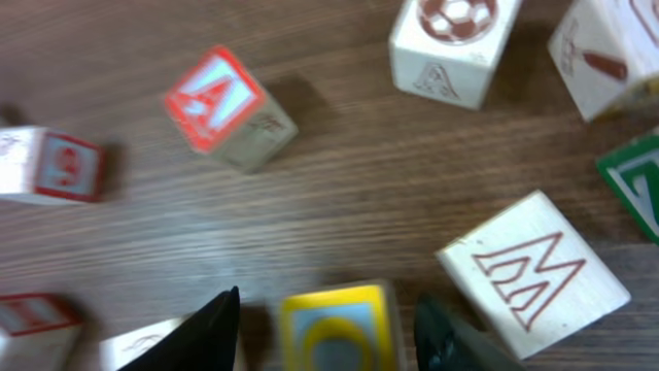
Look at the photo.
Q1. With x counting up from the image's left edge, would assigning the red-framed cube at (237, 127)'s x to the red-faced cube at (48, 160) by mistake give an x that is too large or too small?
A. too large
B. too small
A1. A. too large

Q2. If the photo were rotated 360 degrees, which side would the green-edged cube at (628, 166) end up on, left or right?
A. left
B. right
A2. B. right

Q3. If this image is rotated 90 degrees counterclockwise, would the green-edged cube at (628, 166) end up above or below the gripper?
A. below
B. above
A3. B. above

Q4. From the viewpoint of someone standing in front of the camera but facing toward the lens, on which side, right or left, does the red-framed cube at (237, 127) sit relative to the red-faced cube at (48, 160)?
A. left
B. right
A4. A. left

